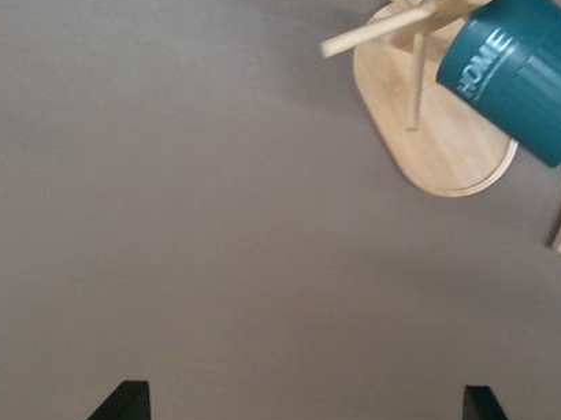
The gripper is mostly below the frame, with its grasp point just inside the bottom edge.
<question>Compute the depth of the teal cup in camera coordinates.</question>
<answer>30.3 centimetres.</answer>
<question>Find the left/right offset of the teal cup relative to the tips of the gripper.</question>
<answer>11.6 centimetres right.</answer>
<question>in gripper frame, up/down to the teal cup?</question>
<answer>13.6 centimetres up.</answer>
